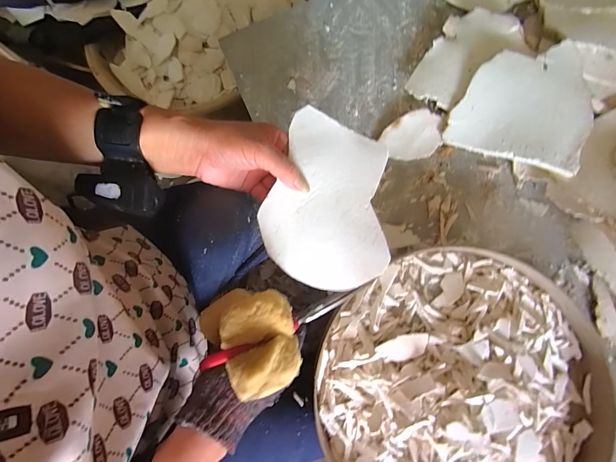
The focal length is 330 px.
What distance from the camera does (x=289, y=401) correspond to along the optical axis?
0.424 meters

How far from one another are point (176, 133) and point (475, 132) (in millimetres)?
356

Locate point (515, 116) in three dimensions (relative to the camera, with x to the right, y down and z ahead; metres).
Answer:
(0.259, -0.142, 0.406)

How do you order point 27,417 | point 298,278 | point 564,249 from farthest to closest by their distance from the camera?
point 564,249
point 298,278
point 27,417

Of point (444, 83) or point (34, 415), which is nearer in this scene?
point (34, 415)

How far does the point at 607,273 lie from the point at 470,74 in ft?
0.940

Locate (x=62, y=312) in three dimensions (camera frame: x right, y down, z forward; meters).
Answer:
(-0.138, 0.046, 0.183)

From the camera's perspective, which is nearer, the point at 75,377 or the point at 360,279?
the point at 75,377

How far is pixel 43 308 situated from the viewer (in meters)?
0.175

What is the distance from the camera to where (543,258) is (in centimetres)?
40.1

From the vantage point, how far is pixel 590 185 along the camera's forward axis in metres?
0.379

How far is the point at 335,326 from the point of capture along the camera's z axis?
0.364 m

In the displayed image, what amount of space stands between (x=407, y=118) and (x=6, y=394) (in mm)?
452

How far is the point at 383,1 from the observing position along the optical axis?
1.581ft

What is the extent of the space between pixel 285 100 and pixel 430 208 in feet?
0.804

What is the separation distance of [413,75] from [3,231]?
461mm

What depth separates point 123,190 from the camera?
283mm

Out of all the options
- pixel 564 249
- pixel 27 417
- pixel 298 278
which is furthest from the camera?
pixel 564 249

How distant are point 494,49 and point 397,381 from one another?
0.428 m

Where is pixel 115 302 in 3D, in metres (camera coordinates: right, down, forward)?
(-0.144, 0.053, 0.244)

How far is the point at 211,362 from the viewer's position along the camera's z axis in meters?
0.275

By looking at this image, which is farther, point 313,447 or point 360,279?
point 313,447

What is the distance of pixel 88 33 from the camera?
0.811 m
